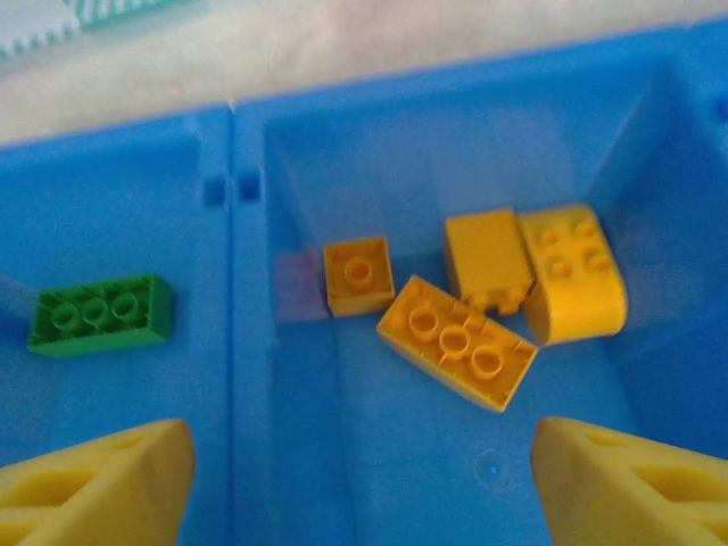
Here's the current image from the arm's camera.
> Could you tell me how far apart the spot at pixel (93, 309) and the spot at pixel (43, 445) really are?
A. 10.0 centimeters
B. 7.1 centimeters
B
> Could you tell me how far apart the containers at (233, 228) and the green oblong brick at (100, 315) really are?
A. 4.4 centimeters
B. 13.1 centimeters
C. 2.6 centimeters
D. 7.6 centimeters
B
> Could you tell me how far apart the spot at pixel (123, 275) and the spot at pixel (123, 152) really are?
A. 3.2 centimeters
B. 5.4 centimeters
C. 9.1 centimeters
C
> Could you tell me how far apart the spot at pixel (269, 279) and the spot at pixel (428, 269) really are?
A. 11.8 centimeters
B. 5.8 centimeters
A
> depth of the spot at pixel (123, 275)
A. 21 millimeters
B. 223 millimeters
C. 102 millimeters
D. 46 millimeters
B
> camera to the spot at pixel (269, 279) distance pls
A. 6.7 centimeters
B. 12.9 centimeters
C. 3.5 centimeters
B
